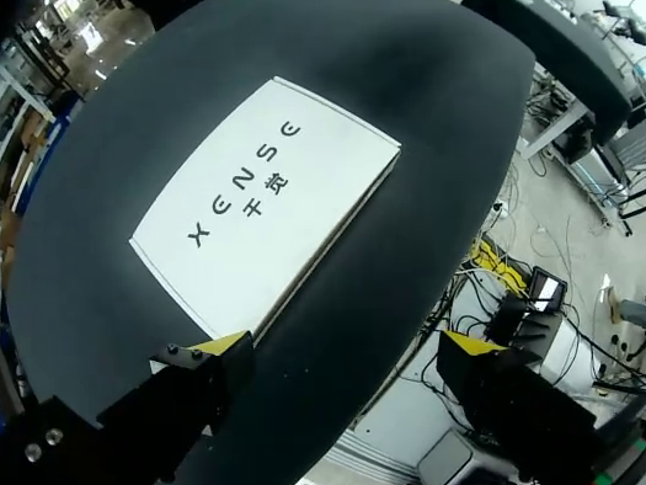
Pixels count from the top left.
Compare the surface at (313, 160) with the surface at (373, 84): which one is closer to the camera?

The surface at (313, 160).

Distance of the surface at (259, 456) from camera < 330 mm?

Yes.

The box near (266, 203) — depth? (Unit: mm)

~177 mm.

